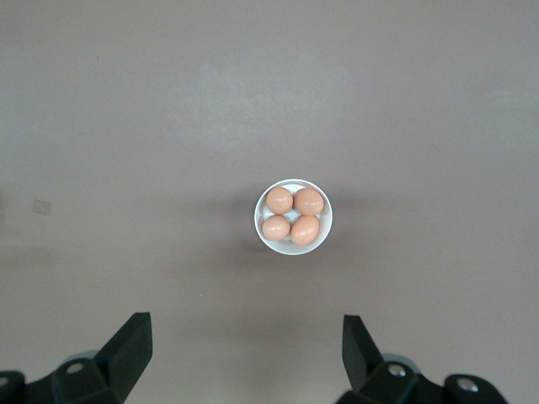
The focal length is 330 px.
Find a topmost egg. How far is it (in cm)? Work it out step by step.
Pixel: (280, 201)
Edges: (279, 187), (279, 214)
Apparent span = 214 - 187 = 27 px
True span ~ 4.1 cm
Depth = focal length * true span / apparent span = 330 * 4.1 / 27 = 50.1 cm
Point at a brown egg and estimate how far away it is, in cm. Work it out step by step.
Pixel: (306, 227)
Edges: (305, 215), (305, 245)
Apparent span = 245 - 215 = 30 px
True span ~ 4.6 cm
Depth = focal length * true span / apparent span = 330 * 4.6 / 30 = 50.6 cm
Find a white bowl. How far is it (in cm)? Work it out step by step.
Pixel: (285, 247)
Edges: (254, 217), (332, 217)
Apparent span = 332 - 254 = 78 px
True span ~ 12.2 cm
Depth = focal length * true span / apparent span = 330 * 12.2 / 78 = 51.6 cm
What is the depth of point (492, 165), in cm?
54.0
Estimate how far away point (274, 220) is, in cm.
50.3
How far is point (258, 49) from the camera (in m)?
0.50
